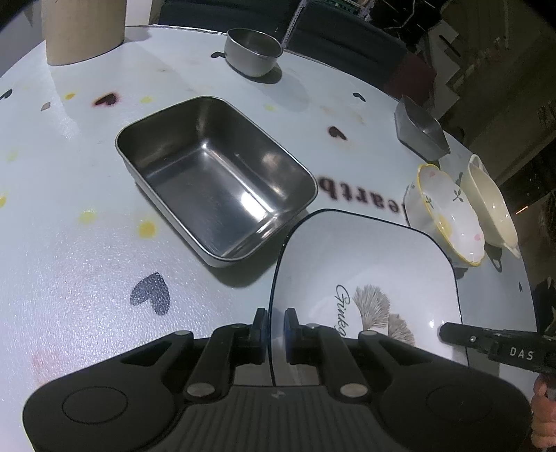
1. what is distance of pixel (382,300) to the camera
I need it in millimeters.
207
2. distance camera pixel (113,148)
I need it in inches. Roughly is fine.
7
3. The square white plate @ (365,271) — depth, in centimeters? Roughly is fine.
21
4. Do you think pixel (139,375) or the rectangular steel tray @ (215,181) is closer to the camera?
pixel (139,375)
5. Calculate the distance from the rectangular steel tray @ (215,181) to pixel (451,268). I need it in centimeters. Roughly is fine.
22
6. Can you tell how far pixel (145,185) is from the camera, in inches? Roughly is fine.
6
